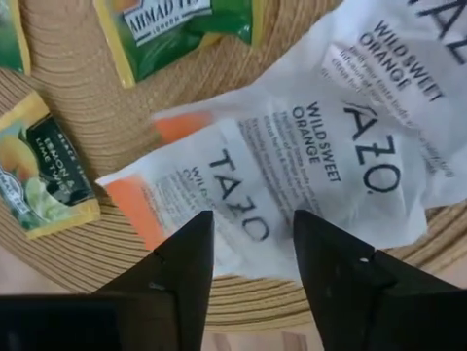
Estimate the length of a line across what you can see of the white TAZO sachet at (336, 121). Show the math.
True size ≈ 7.5 cm
Edges: (291, 47), (409, 243)
Size in the image = √((409 - 291)² + (243 - 47)²) = 229 px
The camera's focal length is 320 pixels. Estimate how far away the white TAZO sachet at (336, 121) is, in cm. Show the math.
Depth = focal length · true size / size in the image = 320 · 7.5 / 229 = 10.5 cm
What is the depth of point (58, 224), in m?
0.178
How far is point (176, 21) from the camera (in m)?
0.100
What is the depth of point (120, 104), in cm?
13.2
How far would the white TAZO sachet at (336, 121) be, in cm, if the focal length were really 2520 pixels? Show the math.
Depth = focal length · true size / size in the image = 2520 · 7.5 / 229 = 82.5 cm
